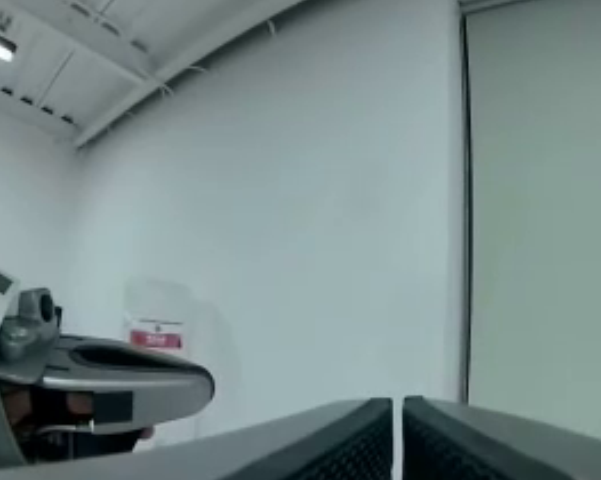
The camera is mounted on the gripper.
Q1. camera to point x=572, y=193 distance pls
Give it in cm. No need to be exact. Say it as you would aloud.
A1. Seventy-six centimetres.

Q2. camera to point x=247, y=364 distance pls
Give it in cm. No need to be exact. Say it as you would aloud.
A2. One hundred twenty-one centimetres.

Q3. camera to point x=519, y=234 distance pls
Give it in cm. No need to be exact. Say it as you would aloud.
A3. Eighty-four centimetres.

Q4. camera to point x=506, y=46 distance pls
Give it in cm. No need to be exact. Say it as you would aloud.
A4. Ninety-eight centimetres.

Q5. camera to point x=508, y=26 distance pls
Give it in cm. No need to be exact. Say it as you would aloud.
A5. Ninety-nine centimetres.

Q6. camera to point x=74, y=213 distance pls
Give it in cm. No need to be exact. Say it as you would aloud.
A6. Three hundred twenty-seven centimetres.

